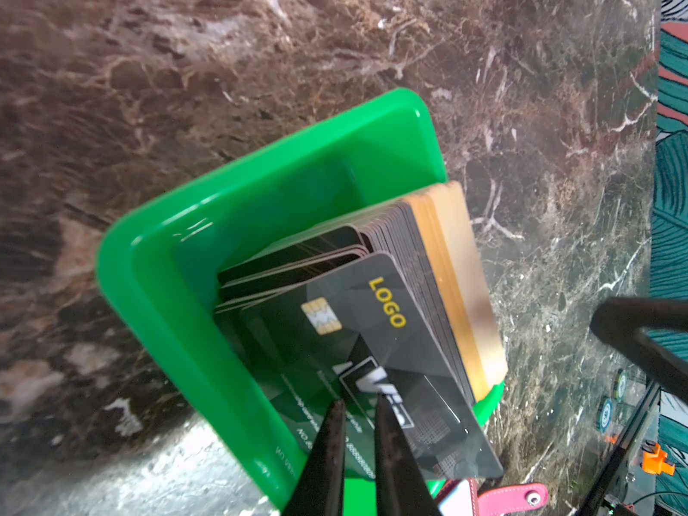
(1) depth of the credit cards at (x=416, y=268)
A) 3.6 in
B) 1.9 in
Solution: A) 3.6 in
(2) depth of the surface at (x=177, y=413)
A) 4.0 in
B) 6.4 in
Solution: A) 4.0 in
(3) depth of the surface at (x=25, y=124)
A) 5.5 in
B) 3.0 in
Solution: B) 3.0 in
(4) depth of the surface at (x=646, y=58)
A) 12.6 in
B) 26.5 in
Solution: A) 12.6 in
(5) depth of the surface at (x=524, y=459)
A) 5.6 in
B) 9.5 in
Solution: B) 9.5 in
(6) depth of the surface at (x=151, y=129)
A) 2.1 in
B) 1.2 in
C) 3.5 in
D) 5.9 in
Solution: C) 3.5 in
(7) how far away is the surface at (x=410, y=238) from the camera in this shot
A) 2.5 in
B) 3.5 in
Solution: B) 3.5 in
